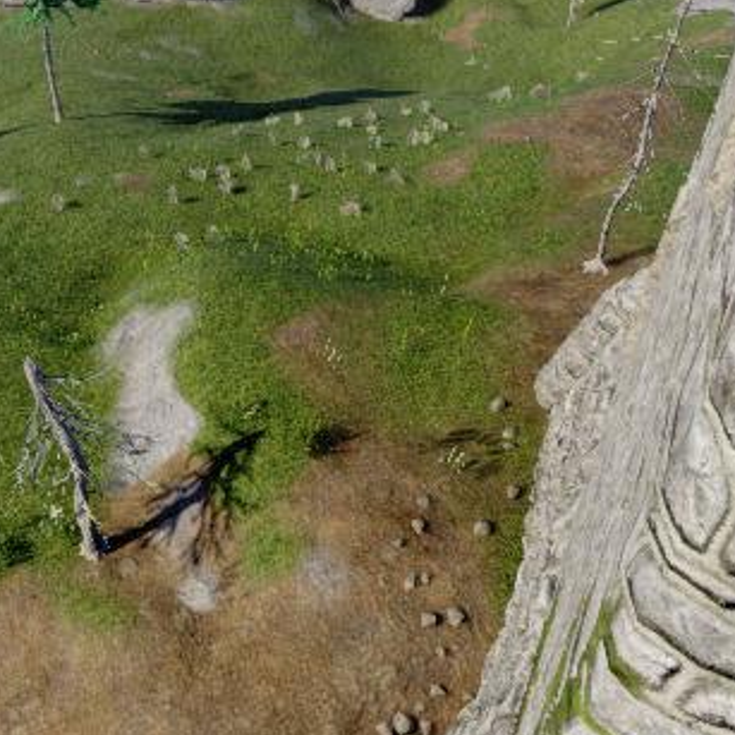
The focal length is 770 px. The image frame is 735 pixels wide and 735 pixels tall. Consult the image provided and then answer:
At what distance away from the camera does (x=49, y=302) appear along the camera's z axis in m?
21.1

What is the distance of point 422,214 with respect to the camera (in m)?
25.1

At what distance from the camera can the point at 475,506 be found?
46.6ft

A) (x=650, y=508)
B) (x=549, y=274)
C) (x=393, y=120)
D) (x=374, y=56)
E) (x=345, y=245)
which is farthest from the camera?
(x=374, y=56)

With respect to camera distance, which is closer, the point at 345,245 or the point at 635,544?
the point at 635,544

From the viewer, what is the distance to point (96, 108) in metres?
36.6

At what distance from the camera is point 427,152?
29.1 m

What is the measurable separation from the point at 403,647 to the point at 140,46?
148 ft

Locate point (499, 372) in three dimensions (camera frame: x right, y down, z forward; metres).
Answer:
(2.56, 0.09, 16.85)

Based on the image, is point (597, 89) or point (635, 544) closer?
point (635, 544)

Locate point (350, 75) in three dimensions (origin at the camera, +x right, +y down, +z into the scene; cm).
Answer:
(-147, -1903, 5055)

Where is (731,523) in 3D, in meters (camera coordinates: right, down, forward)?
(1.51, 0.67, 3.68)

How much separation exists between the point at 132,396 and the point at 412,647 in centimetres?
858

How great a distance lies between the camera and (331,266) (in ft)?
65.3

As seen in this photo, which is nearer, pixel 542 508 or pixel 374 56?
pixel 542 508

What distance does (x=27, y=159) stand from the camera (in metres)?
29.4

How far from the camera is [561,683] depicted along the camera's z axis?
569 centimetres

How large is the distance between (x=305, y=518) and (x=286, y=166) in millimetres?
18716

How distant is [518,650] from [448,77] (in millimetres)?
48361

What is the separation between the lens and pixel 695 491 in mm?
3810

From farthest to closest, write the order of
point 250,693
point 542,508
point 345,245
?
point 345,245 > point 542,508 > point 250,693

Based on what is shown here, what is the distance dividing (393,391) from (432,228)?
32.0 ft

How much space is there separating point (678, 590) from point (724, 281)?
1.64 metres
